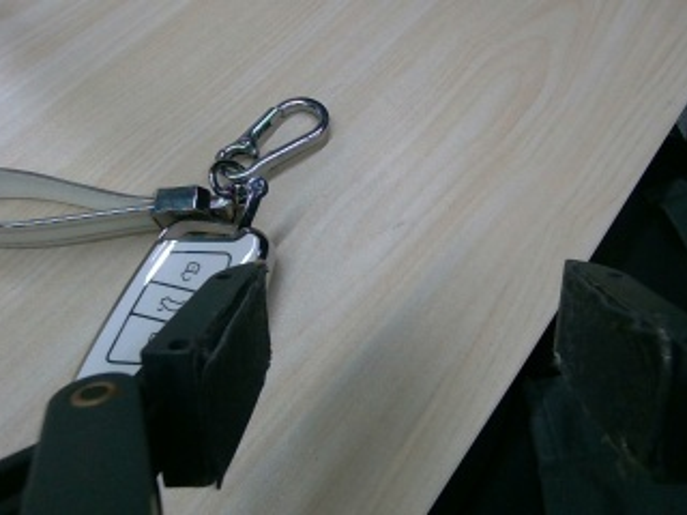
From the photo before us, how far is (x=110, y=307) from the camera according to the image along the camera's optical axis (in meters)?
0.15

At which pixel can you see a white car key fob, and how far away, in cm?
(153, 312), 13.4 cm

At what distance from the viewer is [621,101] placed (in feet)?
0.58

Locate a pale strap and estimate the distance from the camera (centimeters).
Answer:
[33, 204], 16.5 centimeters

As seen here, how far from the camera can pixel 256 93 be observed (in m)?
0.18

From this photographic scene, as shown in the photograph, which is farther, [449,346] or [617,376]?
[449,346]

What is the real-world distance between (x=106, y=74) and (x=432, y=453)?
18.2cm

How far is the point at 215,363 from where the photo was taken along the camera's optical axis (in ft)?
0.24

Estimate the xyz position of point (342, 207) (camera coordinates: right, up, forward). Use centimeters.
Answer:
(0.0, 1.7, 16.2)

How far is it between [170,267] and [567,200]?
0.13 m

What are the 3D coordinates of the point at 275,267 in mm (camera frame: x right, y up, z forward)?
(-22, -3, 154)

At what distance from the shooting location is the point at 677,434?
6.3cm

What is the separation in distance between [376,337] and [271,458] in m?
0.04

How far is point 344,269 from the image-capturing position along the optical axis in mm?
153

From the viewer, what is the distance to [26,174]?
0.15 metres

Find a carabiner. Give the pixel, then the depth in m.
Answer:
(278, 121), 0.176 m

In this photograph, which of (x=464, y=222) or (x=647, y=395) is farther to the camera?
(x=464, y=222)

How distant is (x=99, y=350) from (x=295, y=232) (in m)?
0.07

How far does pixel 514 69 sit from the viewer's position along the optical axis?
183 millimetres

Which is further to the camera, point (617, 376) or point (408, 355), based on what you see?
point (408, 355)
